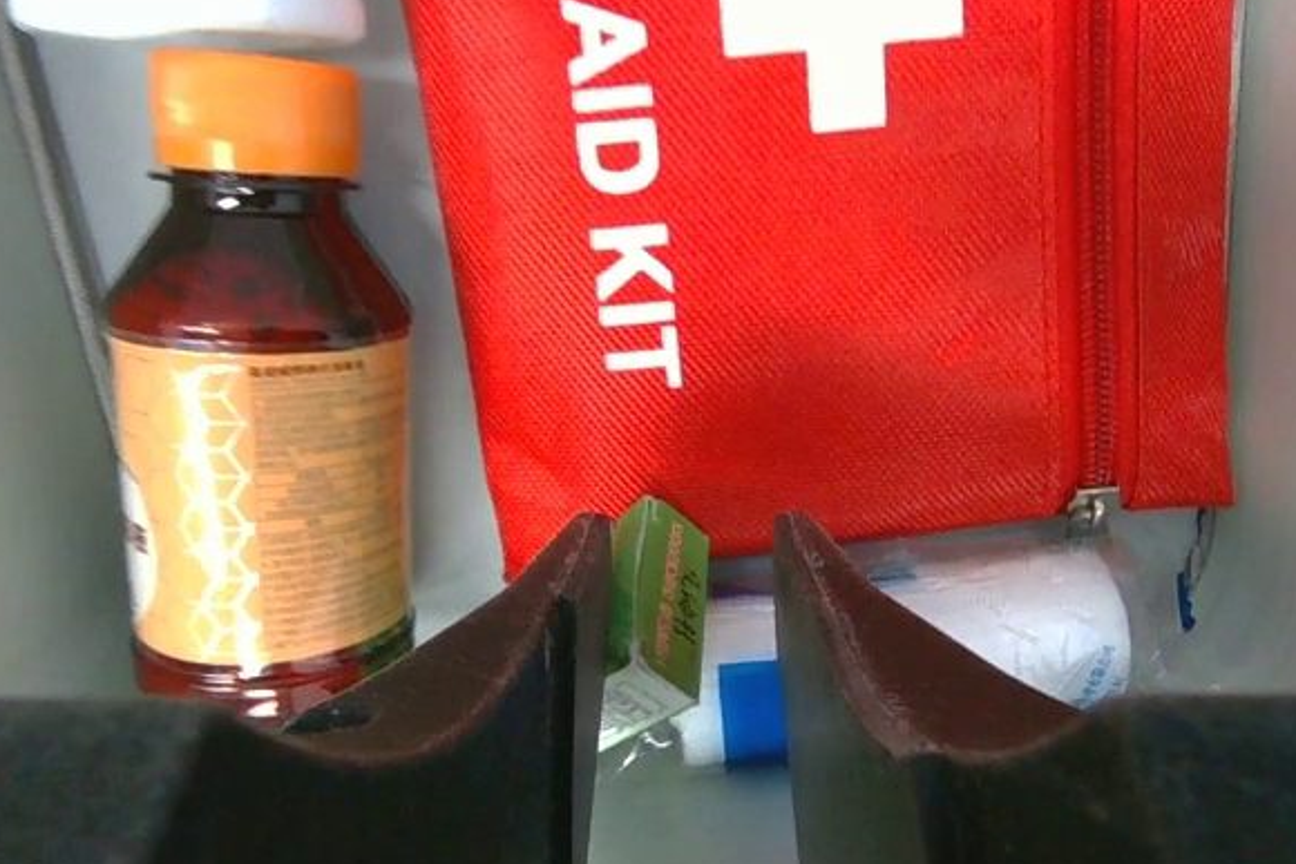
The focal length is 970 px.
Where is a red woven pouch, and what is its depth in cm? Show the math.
Pixel: (854, 213)
Edge pixels: (445, 224), (1227, 224)
Span in the image = 1227 - 445 = 782 px
Physical span ≈ 13.1 cm
Depth = focal length · physical span / span in the image = 970 · 13.1 / 782 = 16.2 cm
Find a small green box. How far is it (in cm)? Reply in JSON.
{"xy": [658, 603], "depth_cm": 15.1}
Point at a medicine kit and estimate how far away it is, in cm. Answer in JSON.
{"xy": [899, 280], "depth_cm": 15.8}
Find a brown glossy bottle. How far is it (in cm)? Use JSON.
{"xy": [262, 458], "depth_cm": 13.9}
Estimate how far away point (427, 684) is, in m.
0.081
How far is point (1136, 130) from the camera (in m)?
0.155
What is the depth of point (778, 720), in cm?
16.5
